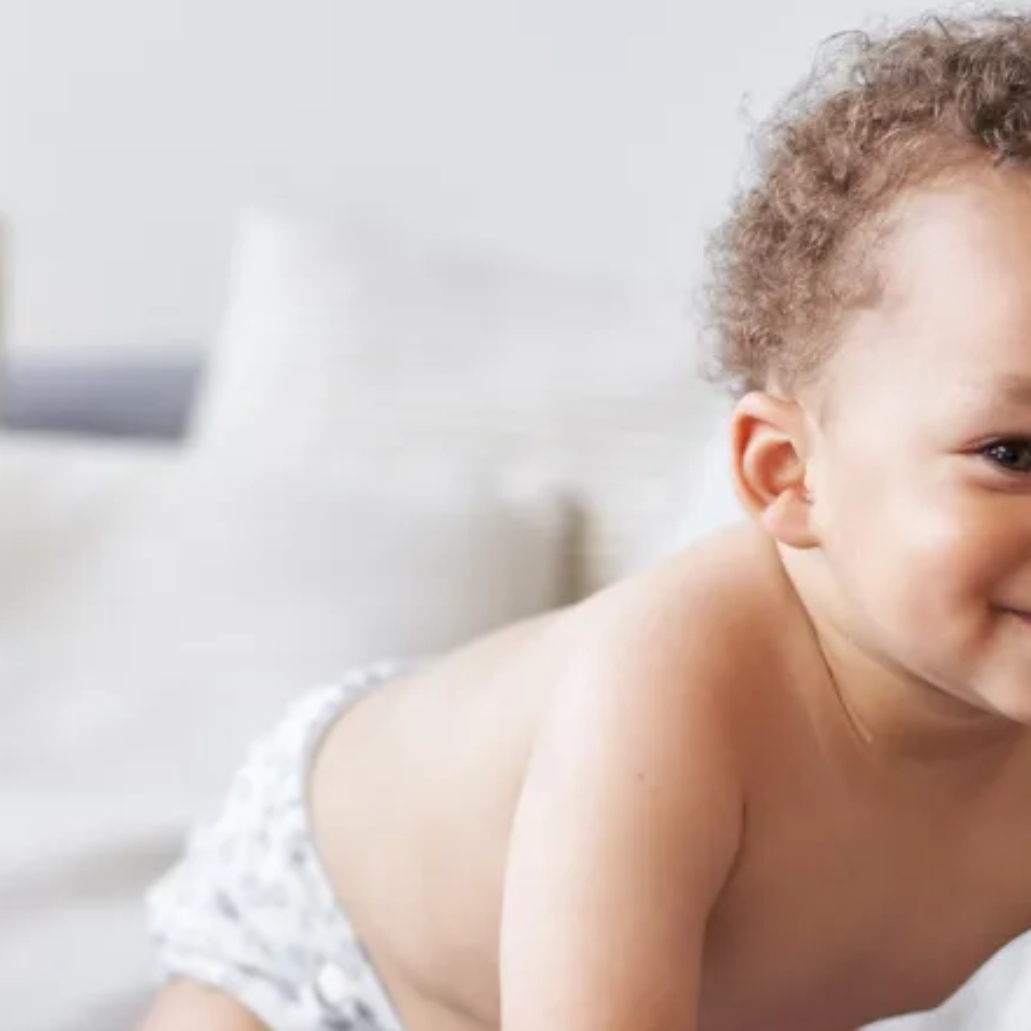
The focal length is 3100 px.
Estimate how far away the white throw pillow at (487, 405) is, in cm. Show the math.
Edge pixels: (211, 348), (716, 469)
Physical size: about 33.2 cm
Size in the image = sqrt((716 - 211)^2 + (469 - 348)^2) = 519 px
Depth = focal length * physical size / size in the image = 3100 * 33.2 / 519 = 198.3 cm
